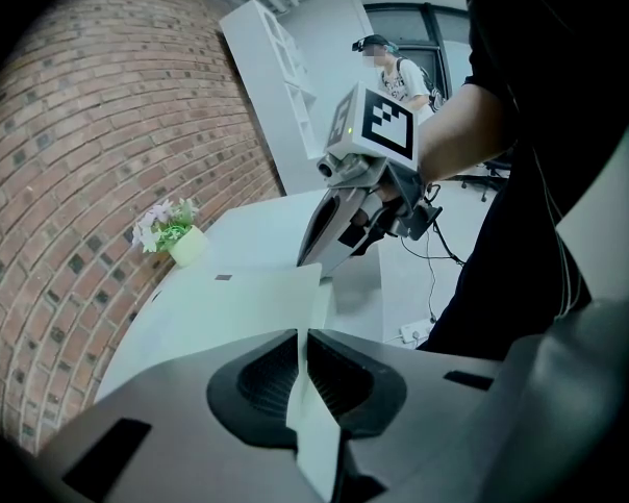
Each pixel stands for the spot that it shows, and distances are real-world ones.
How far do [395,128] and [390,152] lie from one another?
25 mm

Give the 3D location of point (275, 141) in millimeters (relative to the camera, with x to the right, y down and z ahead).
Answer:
(-248, -730, 892)

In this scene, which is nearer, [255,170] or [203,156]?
[203,156]

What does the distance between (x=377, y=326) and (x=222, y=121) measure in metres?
1.056

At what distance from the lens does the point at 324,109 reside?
4.493 ft

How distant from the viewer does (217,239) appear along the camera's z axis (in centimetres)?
45.9

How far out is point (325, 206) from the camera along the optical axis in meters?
0.178

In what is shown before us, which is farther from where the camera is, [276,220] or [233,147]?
[233,147]

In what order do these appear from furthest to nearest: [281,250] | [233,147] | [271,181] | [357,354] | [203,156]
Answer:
1. [271,181]
2. [233,147]
3. [203,156]
4. [281,250]
5. [357,354]

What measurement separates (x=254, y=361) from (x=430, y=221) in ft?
0.683

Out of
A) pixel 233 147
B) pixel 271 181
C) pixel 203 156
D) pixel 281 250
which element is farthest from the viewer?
pixel 271 181

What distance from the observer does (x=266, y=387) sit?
0.208ft

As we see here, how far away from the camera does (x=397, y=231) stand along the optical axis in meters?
0.160

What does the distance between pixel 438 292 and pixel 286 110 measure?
1419mm

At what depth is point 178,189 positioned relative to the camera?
45.0 centimetres

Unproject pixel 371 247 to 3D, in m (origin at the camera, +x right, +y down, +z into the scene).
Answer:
(0.100, -0.007, 0.271)

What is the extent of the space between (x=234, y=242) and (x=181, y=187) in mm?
360

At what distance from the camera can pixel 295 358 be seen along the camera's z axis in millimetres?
97

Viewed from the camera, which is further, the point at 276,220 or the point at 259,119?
the point at 259,119

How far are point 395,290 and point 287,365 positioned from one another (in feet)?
3.199

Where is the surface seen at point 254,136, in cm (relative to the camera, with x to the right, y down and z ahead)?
(-39.3, -77.8, 87.8)

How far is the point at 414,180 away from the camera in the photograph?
0.117m

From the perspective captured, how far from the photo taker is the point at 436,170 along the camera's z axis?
0.469ft
